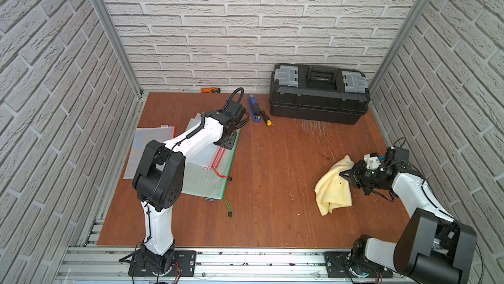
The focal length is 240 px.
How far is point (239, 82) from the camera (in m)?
1.23
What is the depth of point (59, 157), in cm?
72.9
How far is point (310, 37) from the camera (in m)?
1.04
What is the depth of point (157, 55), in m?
1.11
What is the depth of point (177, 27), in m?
1.00
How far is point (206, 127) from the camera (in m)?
0.63
